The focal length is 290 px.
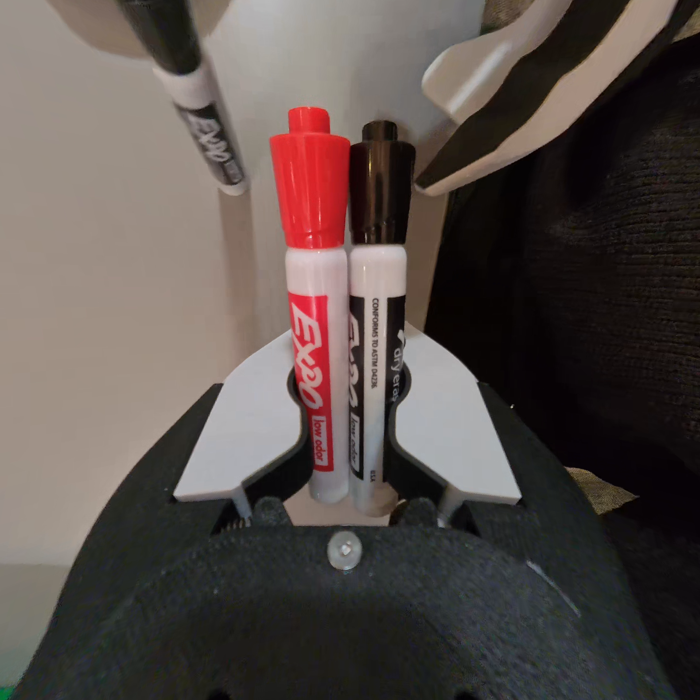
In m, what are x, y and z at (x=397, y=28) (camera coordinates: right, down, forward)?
(0.029, -0.195, 0.178)

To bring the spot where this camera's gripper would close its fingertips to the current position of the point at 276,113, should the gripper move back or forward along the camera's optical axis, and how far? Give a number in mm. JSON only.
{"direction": "forward", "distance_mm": 28}

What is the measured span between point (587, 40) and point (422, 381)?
107 mm

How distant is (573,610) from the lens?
0.045 m

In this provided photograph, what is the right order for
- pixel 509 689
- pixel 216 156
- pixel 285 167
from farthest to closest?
pixel 216 156
pixel 285 167
pixel 509 689

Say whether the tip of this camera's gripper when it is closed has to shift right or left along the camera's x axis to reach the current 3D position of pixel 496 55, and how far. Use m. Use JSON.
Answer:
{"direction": "right", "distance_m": 0.054}

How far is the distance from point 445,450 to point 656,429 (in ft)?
0.723

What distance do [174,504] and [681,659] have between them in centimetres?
26.7

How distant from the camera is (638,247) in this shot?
0.188 metres

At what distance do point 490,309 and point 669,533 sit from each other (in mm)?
195

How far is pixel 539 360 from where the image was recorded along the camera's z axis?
260 millimetres

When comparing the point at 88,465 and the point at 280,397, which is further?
the point at 88,465

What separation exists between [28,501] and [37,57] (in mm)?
242

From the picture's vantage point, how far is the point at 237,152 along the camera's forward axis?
0.136 meters

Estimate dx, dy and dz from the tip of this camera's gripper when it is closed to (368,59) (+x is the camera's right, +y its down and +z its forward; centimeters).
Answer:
(1.3, -16.7, 3.3)

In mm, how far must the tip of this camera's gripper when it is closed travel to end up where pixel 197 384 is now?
110

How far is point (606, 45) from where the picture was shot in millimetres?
83

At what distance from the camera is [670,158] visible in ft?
0.602

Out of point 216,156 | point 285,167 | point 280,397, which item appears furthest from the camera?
point 216,156

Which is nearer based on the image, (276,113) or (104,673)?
(104,673)

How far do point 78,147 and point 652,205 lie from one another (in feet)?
1.100

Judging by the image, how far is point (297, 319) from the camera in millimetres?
82

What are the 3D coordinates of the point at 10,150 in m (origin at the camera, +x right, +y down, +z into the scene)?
(-0.174, -0.102, 0.150)

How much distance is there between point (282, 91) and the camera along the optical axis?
0.171 metres

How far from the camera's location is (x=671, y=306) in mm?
177

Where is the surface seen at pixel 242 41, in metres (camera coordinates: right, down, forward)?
(-0.060, -0.172, 0.163)

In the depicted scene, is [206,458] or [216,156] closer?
[206,458]
